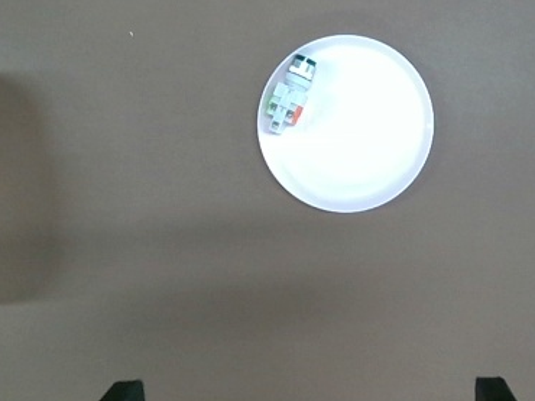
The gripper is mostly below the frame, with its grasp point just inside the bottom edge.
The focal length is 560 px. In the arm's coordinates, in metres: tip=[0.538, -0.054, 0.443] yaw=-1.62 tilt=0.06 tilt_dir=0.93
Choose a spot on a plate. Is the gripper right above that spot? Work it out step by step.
Plate: pixel (354, 148)
Spot straight below the gripper: (355, 209)
Offset right in the image ≈ 0.000 m
Offset up in the image ≈ 0.064 m
Image right, in the arm's axes = (cos(yaw), sin(yaw)) = (cos(-1.62), sin(-1.62)) = (-0.049, -0.999)
Image up, in the arm's axes = (-sin(yaw), cos(yaw)) = (0.999, -0.049)
Move = offset right × image right + offset up × image up = 0.000 × (-0.049, -0.999) + 0.064 × (0.999, -0.049) = (0.064, -0.003) m
Goal = tip + move = (0.538, -0.054) + (0.064, -0.003) = (0.602, -0.057) m
Length of the move = √(0.064² + (-0.003)²) = 0.064 m
Lined up (within 0.02 m)? 0.064 ≥ 0.02, so no
